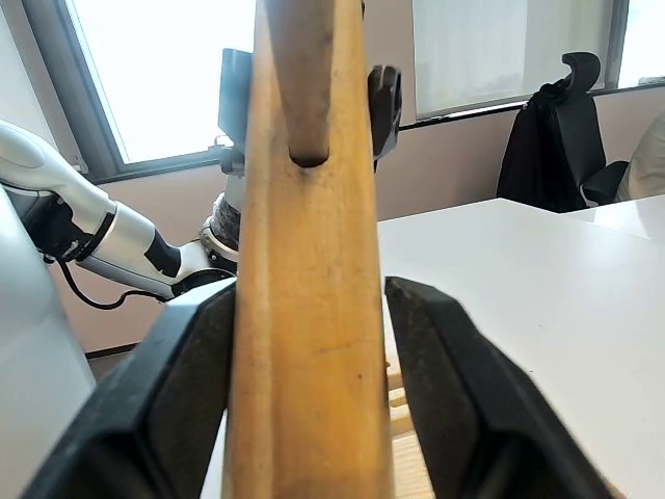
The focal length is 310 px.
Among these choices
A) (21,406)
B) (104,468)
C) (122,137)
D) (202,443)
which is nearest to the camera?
(104,468)

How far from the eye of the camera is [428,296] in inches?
3.18

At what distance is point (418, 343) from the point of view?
3.08 inches

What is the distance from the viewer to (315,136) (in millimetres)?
91

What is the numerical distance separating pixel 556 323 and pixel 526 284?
0.10 meters

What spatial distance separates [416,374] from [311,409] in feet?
0.09

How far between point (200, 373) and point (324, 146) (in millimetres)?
70

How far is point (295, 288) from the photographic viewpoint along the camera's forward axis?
0.281 feet

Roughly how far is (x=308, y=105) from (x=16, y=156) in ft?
1.02

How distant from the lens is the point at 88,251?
31.2 centimetres

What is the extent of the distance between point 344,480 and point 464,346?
4.0 centimetres

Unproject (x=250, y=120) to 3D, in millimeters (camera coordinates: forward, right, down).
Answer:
(109, -26, -51)

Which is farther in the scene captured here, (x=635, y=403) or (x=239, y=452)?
(x=635, y=403)

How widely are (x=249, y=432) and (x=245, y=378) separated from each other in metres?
0.01

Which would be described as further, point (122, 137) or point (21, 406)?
point (122, 137)

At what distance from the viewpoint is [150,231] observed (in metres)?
0.35

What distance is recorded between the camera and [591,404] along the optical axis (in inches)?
11.04

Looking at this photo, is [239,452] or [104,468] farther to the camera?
[239,452]

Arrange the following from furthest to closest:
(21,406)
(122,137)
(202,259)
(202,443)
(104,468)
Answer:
(122,137), (202,259), (21,406), (202,443), (104,468)

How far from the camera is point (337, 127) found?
10.4 cm

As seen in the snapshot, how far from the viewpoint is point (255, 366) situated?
3.15 inches

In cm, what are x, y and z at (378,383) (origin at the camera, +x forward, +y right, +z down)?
(8.0, 1.3, 2.9)

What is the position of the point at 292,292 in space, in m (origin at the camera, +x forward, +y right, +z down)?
(0.085, -0.009, 0.007)
